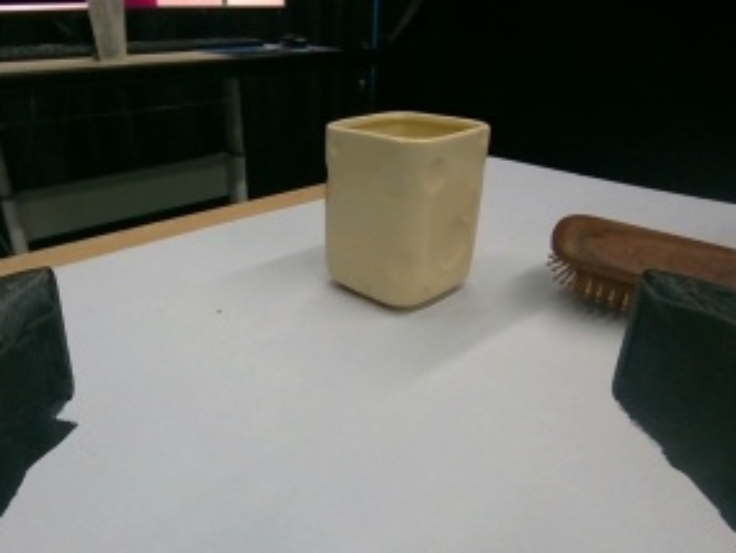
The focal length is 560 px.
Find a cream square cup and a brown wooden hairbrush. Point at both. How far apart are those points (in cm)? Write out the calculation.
Cream square cup: at (406, 156), depth ~ 31.3 cm
Brown wooden hairbrush: at (608, 251), depth ~ 33.4 cm
Gap in the image plane ~ 13.5 cm
Depth gap = 33.4 - 31.3 = 2.1 cm
Distance = sqrt(gap in the image plane**2 + depth gap**2) = sqrt(13.5**2 + 2.1**2) = 13.7 cm
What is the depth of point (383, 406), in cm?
28.0
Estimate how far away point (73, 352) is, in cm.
32.5
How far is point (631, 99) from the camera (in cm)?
84.9
